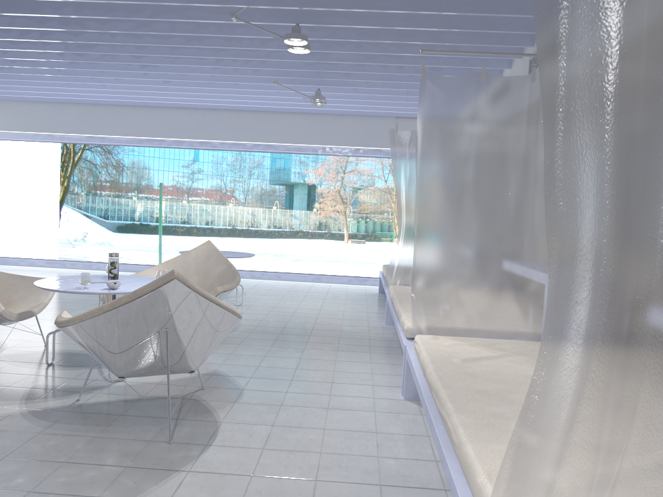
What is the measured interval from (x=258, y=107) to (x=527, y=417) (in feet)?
24.9

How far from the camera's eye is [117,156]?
10.2 metres

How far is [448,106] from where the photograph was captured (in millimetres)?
3203

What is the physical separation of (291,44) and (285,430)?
9.00 feet

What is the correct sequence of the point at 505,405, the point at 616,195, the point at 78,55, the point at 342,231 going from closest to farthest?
1. the point at 616,195
2. the point at 505,405
3. the point at 78,55
4. the point at 342,231

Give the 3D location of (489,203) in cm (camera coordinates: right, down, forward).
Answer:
(89, -25, 324)

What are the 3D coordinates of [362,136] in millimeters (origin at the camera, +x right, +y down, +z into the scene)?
(440, -1606, 8208)

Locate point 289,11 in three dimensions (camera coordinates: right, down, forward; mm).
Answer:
(-316, -1795, 4344)

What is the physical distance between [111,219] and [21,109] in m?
2.47

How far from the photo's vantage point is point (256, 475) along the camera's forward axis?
2244mm

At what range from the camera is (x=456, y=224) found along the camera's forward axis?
327cm

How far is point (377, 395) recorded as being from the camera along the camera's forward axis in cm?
332

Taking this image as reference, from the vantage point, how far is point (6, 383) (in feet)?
10.5

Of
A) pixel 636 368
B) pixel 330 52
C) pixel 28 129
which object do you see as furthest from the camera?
pixel 28 129

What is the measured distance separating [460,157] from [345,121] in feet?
16.9

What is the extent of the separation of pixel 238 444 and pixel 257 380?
956 millimetres

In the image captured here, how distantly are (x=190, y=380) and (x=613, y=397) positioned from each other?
2769mm

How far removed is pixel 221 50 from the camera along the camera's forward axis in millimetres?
5429

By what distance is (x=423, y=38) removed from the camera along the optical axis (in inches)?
183

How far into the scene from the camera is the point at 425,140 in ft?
10.5

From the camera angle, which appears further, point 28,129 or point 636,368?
point 28,129

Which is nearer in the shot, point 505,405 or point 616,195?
point 616,195

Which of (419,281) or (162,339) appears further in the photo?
(419,281)
